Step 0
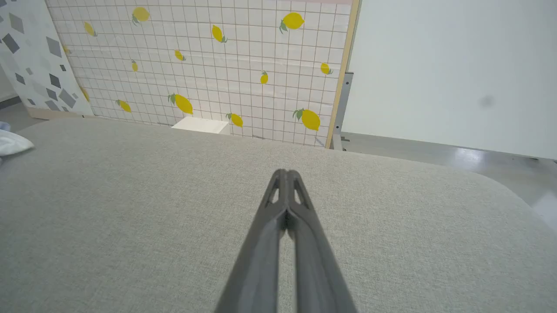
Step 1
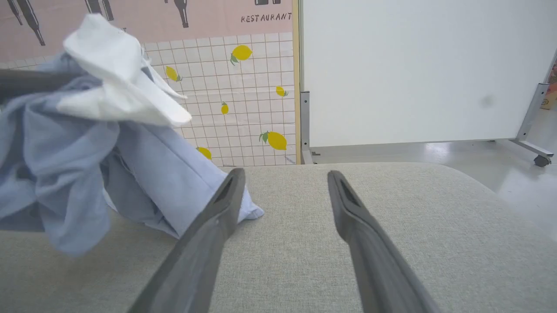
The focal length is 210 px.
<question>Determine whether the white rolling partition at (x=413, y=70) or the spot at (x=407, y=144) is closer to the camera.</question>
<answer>the white rolling partition at (x=413, y=70)</answer>
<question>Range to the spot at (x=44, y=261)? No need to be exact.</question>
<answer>245 mm</answer>
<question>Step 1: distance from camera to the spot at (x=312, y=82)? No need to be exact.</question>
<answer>1010 mm</answer>
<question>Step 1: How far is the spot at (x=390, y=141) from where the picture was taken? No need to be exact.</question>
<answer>1143 mm</answer>
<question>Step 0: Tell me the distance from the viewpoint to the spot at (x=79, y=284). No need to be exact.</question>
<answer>193 mm</answer>
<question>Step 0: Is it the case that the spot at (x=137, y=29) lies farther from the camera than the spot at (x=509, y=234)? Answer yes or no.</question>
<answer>yes</answer>
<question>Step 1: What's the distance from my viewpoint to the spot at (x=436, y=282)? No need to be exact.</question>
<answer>211 mm</answer>
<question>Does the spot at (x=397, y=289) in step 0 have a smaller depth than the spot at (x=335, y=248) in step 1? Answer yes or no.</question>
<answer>yes</answer>
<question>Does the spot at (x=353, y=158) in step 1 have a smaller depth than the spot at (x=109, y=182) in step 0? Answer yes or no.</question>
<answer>no</answer>
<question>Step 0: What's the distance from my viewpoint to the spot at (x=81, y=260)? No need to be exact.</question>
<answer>211 mm</answer>
